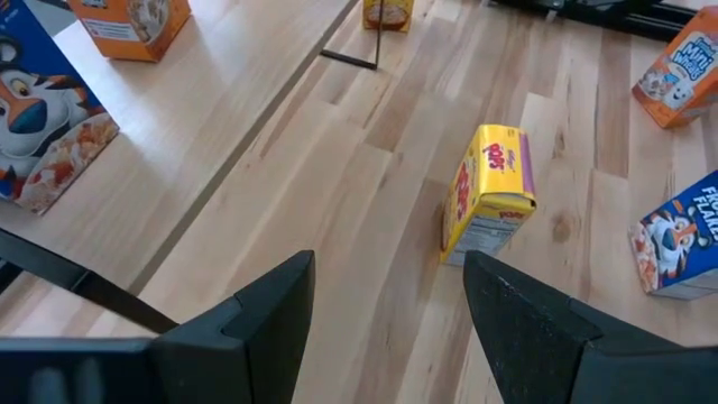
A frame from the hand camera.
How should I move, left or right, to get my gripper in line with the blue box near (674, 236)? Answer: Right
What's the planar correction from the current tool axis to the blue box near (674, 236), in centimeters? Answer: Right by 27.0 centimeters and down by 8.1 centimeters
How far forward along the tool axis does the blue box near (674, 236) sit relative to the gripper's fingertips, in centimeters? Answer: About 19.8 centimeters
